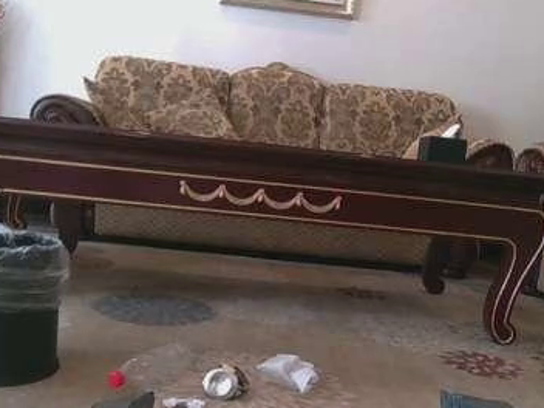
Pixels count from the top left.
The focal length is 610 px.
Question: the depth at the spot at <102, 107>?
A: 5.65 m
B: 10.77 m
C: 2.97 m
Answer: C

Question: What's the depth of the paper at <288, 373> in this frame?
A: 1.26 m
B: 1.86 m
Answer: A

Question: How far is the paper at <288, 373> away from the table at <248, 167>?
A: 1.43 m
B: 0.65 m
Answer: B

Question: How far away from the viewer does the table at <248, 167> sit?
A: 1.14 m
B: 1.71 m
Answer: B

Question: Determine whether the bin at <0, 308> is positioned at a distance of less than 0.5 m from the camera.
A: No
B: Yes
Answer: A

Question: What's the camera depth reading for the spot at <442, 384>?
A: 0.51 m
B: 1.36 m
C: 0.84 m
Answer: B

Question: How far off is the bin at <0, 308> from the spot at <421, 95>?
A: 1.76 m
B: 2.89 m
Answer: B

